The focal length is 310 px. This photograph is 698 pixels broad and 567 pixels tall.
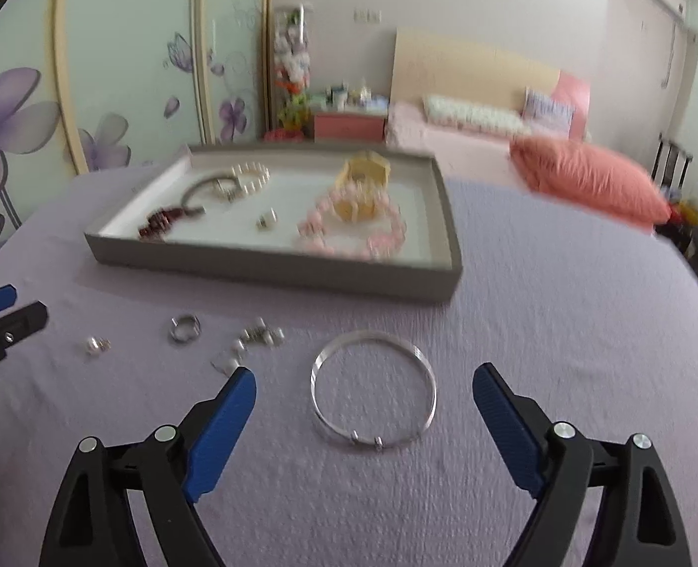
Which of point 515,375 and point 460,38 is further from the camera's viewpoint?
point 460,38

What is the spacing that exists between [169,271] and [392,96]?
2.037 m

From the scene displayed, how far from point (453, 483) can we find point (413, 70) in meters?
2.160

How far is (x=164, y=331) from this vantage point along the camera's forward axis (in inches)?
7.12

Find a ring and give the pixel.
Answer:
(184, 329)

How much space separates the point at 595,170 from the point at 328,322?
4.030 ft

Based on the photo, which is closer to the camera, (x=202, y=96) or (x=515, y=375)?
(x=515, y=375)

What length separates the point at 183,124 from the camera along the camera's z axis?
112.5 centimetres

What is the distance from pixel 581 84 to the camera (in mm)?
1393

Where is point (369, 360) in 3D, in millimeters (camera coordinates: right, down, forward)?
(12, 45, 175)

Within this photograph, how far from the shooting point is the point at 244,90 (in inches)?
61.34

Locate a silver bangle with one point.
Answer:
(373, 396)

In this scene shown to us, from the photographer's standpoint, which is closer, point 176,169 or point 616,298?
point 616,298

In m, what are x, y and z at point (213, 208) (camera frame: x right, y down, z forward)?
(-0.140, -0.077, 0.288)

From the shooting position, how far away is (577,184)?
0.851 m

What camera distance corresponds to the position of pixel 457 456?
0.435 feet

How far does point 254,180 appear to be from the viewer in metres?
0.325

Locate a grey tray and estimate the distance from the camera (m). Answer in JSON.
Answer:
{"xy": [266, 271], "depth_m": 0.202}

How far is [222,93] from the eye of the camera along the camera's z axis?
1335 mm

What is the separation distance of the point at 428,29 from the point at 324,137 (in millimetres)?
1058

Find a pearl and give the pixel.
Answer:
[95,344]
